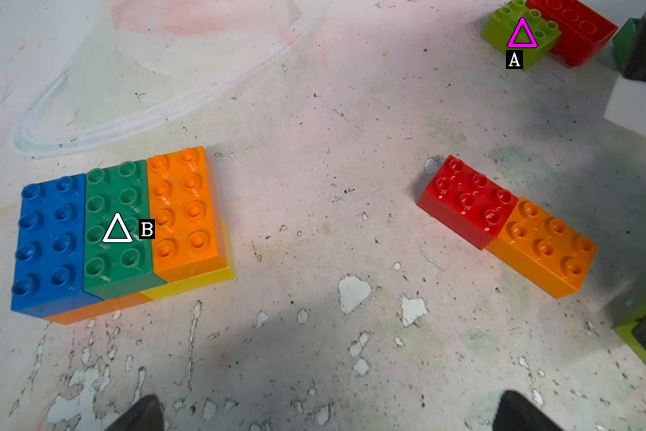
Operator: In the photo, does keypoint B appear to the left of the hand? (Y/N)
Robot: Y
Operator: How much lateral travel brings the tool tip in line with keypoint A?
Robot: Right: 14.8cm
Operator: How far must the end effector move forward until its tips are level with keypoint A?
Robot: Approximately 22.5cm
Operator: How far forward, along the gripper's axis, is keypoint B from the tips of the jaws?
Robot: Approximately 8.7cm
